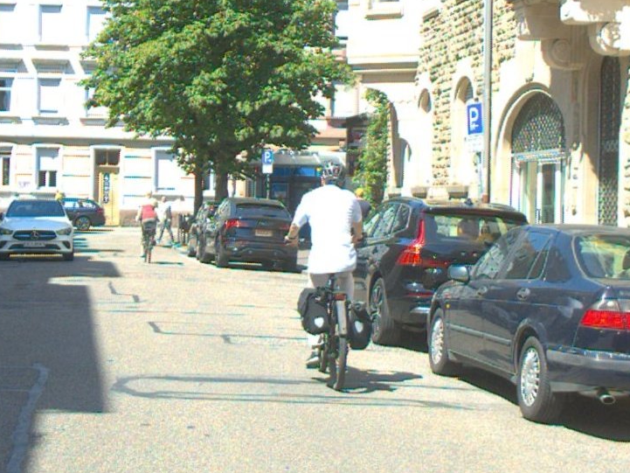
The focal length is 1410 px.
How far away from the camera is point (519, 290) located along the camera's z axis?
11.4m

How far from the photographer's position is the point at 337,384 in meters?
12.0

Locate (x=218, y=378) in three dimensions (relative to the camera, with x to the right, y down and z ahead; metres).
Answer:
(-0.82, 1.15, 12.04)

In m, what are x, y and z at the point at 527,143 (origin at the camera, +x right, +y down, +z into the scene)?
(3.77, -1.58, 25.78)

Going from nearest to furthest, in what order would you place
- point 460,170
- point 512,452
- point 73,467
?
point 73,467
point 512,452
point 460,170

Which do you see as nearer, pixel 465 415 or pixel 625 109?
pixel 465 415

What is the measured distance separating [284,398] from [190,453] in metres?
2.65

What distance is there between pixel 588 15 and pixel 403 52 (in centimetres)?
1279

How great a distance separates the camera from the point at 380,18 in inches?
1290

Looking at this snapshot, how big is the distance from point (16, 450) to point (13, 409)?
5.63ft

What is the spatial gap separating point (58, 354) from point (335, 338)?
297cm

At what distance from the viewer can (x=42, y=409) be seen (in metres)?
9.91

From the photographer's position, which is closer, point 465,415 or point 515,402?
point 465,415

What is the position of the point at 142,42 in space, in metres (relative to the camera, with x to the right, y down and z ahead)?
(-5.60, -6.03, 45.54)

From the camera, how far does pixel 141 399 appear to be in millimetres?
10531

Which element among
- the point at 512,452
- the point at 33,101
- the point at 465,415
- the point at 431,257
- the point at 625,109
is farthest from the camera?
the point at 33,101

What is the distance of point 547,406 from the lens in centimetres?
1063

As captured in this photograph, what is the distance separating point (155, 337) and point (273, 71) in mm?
28390

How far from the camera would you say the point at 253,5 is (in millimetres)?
44454

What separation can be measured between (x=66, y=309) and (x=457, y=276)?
7617mm

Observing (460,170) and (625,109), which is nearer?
(625,109)

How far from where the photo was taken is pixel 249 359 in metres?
13.5

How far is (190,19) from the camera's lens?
145ft
